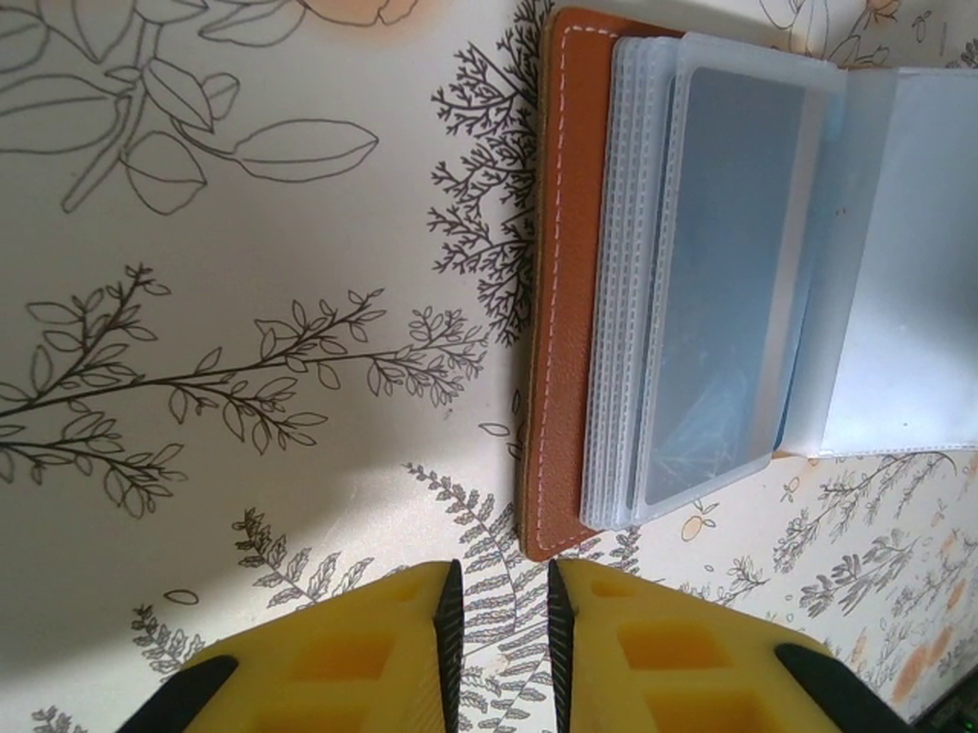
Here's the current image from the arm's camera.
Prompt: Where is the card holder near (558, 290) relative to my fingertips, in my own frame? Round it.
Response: 1cm right; 4cm up; 3cm forward

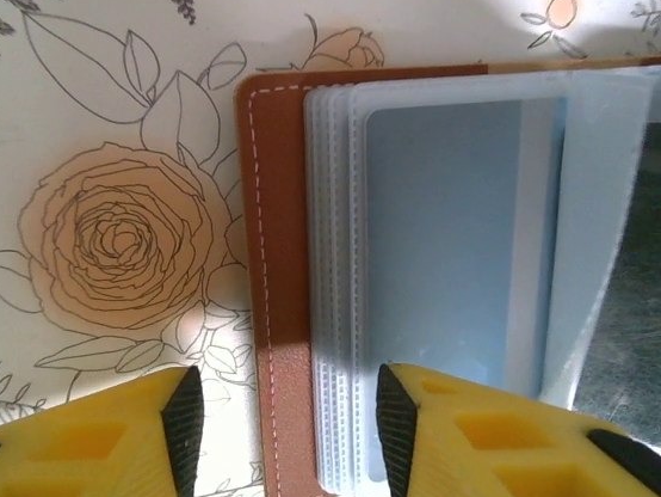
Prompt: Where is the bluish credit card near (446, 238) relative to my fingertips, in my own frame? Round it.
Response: 4cm right; 2cm up; 2cm forward

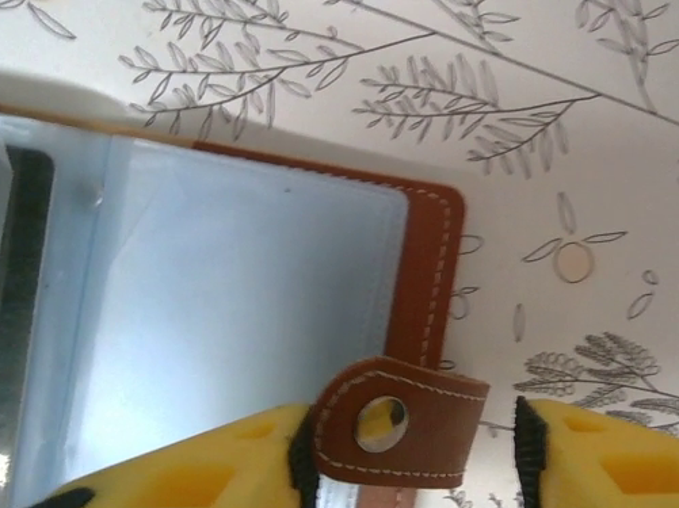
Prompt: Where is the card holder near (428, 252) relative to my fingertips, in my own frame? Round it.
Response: 0cm right; 2cm up; 3cm forward

